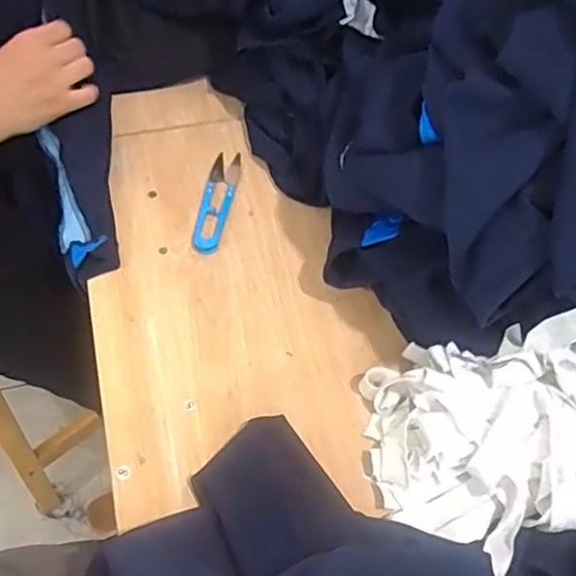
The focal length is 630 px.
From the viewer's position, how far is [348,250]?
51.8 cm

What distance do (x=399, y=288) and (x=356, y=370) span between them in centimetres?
8.2

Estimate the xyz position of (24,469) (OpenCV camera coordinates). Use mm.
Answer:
(-462, 318, 1035)

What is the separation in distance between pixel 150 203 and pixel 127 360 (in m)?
0.167

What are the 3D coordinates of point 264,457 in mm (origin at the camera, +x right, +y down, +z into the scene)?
(-19, 133, 471)

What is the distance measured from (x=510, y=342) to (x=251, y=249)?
23.9cm

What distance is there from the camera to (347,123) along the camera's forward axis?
0.529m

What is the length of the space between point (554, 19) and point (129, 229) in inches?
14.48

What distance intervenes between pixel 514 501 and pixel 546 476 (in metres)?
0.028

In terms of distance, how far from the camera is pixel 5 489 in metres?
1.185

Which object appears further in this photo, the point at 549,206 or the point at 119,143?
the point at 119,143

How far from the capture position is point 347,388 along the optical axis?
0.521 meters

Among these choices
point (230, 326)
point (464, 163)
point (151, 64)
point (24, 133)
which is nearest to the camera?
point (464, 163)

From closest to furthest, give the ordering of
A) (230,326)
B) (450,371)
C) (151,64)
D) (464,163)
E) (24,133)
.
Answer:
(464,163)
(450,371)
(230,326)
(24,133)
(151,64)

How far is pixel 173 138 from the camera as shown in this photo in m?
0.655

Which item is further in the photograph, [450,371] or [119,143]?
[119,143]

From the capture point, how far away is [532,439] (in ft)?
1.470

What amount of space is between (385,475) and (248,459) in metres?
0.106

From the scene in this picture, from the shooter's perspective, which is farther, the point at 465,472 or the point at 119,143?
the point at 119,143

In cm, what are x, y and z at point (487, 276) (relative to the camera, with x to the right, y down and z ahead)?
(12.8, -0.5, 42.2)

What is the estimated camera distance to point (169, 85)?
68.4cm

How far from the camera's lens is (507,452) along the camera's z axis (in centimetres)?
44.2

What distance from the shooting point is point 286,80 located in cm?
61.5
